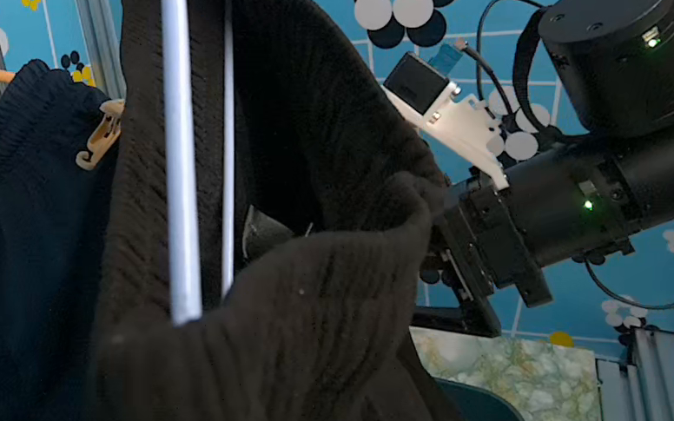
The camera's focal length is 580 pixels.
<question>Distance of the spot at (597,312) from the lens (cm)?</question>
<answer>Approx. 87.4 cm</answer>
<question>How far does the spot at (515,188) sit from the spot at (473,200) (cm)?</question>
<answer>Approx. 3.1 cm</answer>
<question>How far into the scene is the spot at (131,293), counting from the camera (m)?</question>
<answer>Approx. 0.080 m</answer>
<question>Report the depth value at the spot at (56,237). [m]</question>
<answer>Approx. 0.399 m</answer>
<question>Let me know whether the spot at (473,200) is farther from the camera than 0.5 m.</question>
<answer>No</answer>
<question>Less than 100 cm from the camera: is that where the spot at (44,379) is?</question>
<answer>Yes</answer>
